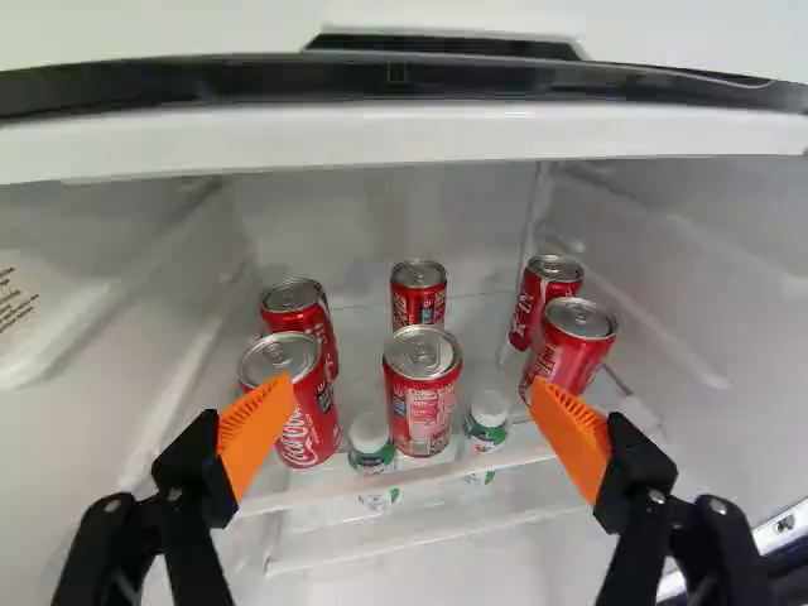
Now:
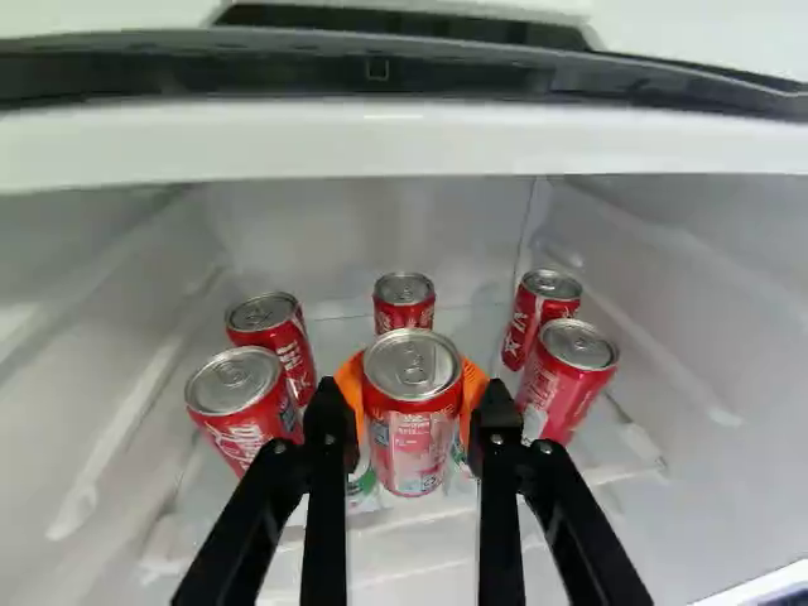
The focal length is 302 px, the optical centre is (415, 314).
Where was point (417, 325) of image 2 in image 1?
[431, 306]
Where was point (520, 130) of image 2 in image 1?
[526, 124]
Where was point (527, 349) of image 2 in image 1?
[533, 328]
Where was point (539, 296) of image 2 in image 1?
[544, 278]
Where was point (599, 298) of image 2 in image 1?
[599, 279]
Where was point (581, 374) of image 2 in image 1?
[583, 343]
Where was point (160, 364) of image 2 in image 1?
[204, 341]
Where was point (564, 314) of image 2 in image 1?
[567, 294]
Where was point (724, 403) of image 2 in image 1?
[714, 369]
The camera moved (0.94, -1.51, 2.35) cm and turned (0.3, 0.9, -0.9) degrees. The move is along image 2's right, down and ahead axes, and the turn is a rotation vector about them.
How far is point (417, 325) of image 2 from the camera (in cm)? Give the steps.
Same point in image 1: (431, 306)
Lens distortion: small
Corrected for the turn = (431, 306) rotated by (-0.3, -0.9, 0.9) degrees = (426, 308)
Shift in y = 308 - 325 = -17 px
Pixels from centre = 308 - 314 = -6 px
Depth = (focal length × move down - pixels from centre × move ahead) / shift = (302 × (-1.51) - (-6) × 2.35) / (-17) = (-456.02 - (-14.1)) / (-17) = -441.92 / (-17) = 26.0 cm
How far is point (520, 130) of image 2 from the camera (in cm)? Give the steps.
Same point in image 1: (526, 124)
Lens distortion: small
Corrected for the turn = (526, 124) rotated by (-0.3, -0.9, 0.9) degrees = (523, 129)
Shift in x = 523 - 520 = 3 px, too small to triangulate
Estimated depth ≈ 8.2 cm
